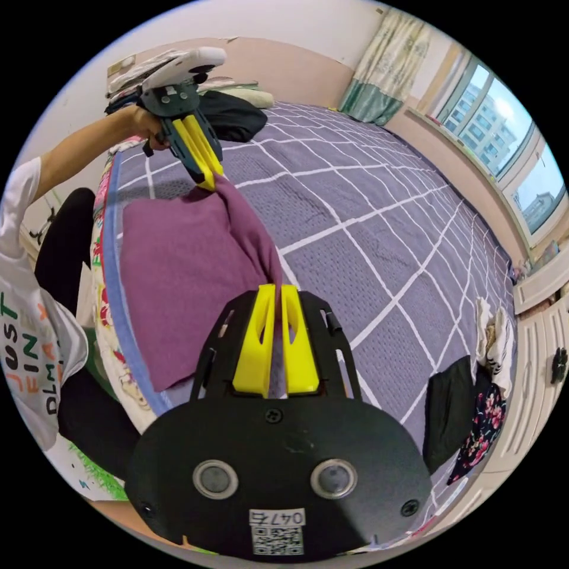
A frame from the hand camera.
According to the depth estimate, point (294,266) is 26 centimeters from the camera.
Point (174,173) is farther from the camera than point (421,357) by 4 centimeters.
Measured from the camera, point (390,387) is 22 centimeters away.
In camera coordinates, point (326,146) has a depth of 46 centimeters.
